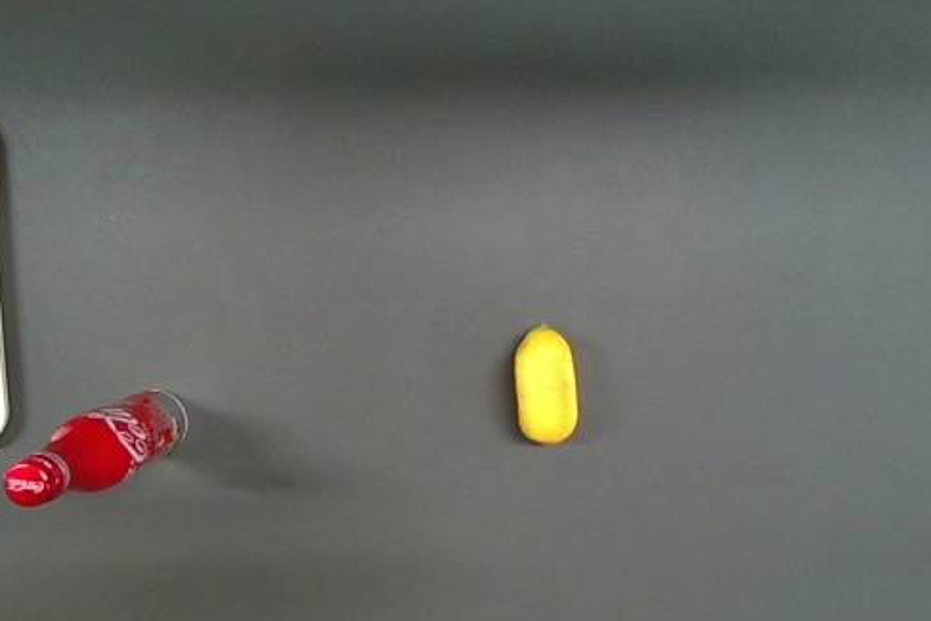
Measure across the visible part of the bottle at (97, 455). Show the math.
Real size ≈ 5.1 cm
Edges: (77, 415), (112, 485)
Size in the image = √((112 - 77)² + (485 - 415)²) = 78 px
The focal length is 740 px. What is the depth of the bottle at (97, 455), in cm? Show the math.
Distance from the camera = focal length × real size / size in the image = 740 × 5.1 / 78 = 48.4 cm
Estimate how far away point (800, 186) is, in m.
0.560
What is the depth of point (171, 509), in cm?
59.8
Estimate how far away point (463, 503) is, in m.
0.595
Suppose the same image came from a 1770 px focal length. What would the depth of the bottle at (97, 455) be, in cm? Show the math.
Distance from the camera = focal length × real size / size in the image = 1770 × 5.1 / 78 = 115.7 cm
